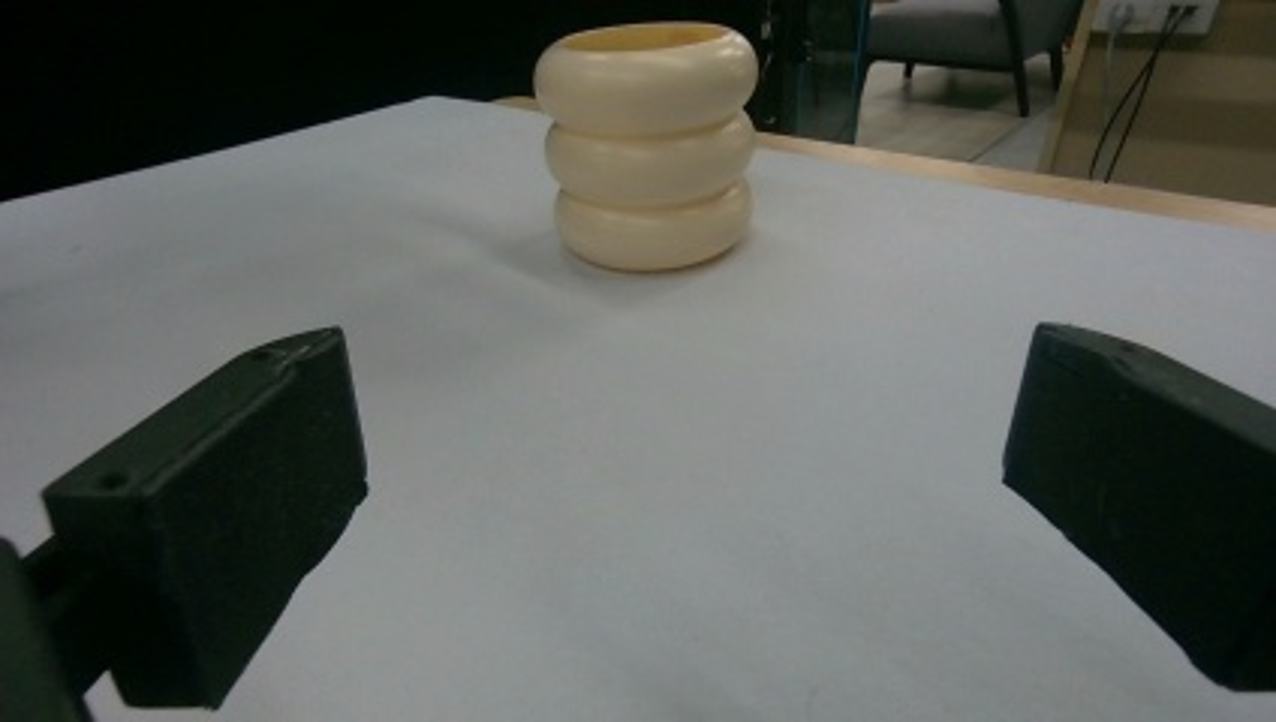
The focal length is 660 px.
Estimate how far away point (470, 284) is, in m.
0.32
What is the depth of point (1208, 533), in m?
0.07
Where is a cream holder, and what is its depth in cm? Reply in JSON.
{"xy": [645, 85], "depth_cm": 26.7}
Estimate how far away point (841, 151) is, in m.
0.52
